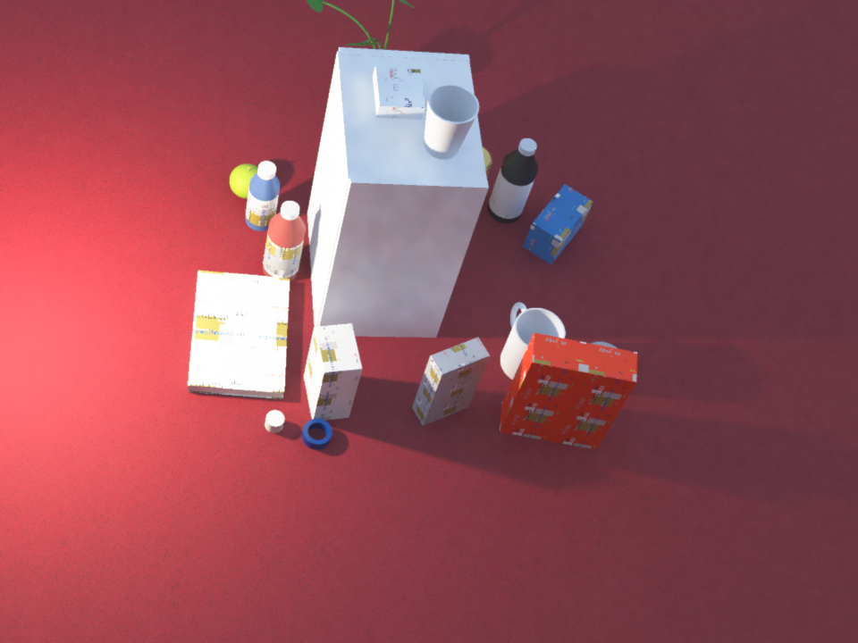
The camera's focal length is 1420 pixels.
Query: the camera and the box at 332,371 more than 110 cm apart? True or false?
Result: true
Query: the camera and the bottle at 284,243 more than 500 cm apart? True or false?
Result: false
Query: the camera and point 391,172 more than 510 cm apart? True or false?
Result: false
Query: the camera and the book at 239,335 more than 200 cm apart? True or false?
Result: true
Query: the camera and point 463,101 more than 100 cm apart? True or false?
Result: true
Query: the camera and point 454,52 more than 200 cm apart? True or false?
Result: true
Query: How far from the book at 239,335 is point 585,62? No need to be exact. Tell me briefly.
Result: Looks like 99 cm.
